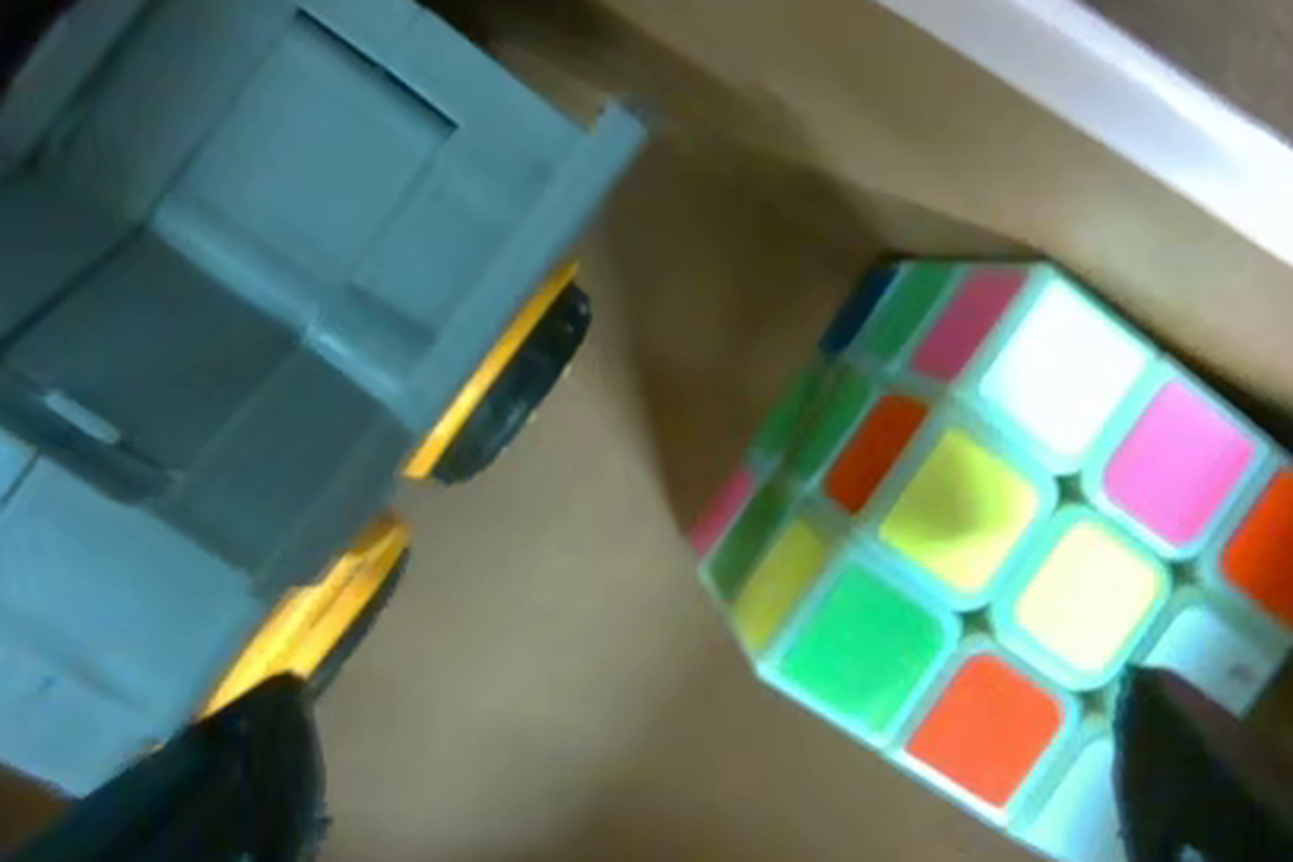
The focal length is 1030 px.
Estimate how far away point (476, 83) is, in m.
0.10
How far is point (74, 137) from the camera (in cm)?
9.3
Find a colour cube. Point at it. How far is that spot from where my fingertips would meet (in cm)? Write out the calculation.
Where the fingertips would meet: at (685, 732), depth ≈ 9.5 cm
Colour cube: at (1009, 521), depth ≈ 11.8 cm
Ahead = object depth - fingertip depth = 11.8 - 9.5 = 2.3 cm
Right of the fingertips ≈ 3.7 cm
Down from the fingertips ≈ -1.6 cm
Straight-line distance = sqrt(ahead^2 + right^2 + down^2) = sqrt(2.3^2 + 3.7^2 + (-1.6)^2) = 4.6 cm
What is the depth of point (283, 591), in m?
0.09
